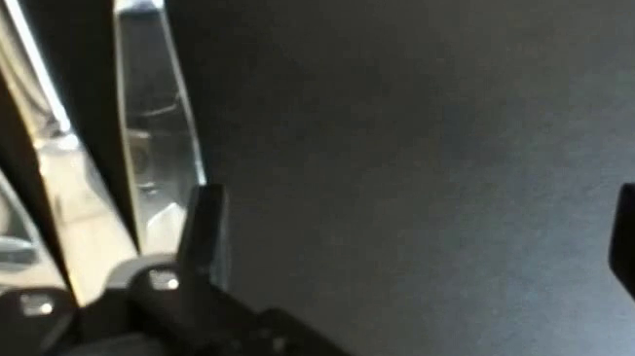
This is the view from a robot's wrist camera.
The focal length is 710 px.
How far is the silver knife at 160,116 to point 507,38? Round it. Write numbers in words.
nine centimetres

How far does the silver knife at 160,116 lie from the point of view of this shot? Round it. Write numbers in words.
eighteen centimetres

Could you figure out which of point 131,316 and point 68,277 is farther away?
point 68,277

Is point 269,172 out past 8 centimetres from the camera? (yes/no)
yes

